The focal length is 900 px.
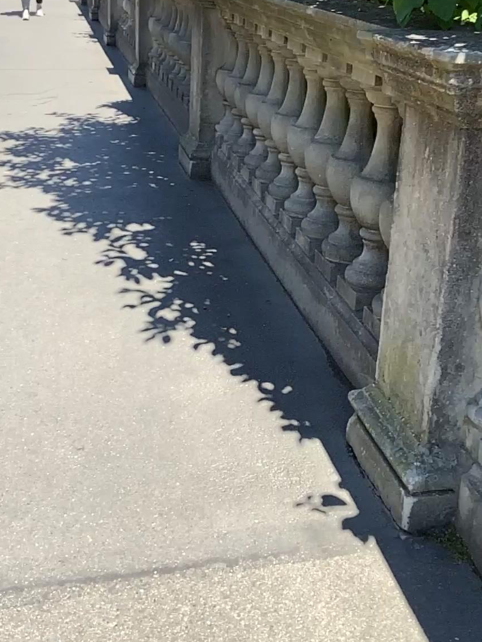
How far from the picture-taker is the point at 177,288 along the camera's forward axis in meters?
3.39

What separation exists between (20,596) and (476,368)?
1.06 metres

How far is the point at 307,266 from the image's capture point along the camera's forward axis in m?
3.13

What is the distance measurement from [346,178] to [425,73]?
1035mm

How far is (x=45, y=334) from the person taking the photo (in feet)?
9.79

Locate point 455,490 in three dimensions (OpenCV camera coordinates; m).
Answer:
(0.46, 0.37, 1.97)

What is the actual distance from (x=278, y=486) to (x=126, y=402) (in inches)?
22.9

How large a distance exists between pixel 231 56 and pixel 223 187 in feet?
2.16

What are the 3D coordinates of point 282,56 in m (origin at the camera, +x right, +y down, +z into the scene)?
(0.16, -1.05, 3.52)

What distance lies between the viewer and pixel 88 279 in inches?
135

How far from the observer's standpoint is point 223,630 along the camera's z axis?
1777 mm

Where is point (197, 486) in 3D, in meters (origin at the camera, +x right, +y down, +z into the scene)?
(-0.10, 0.40, 2.21)

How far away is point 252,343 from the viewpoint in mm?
2968

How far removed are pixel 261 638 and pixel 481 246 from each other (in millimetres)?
898

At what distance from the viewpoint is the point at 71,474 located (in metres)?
2.25

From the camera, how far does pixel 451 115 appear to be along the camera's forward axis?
5.92 ft

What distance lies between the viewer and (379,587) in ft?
6.20
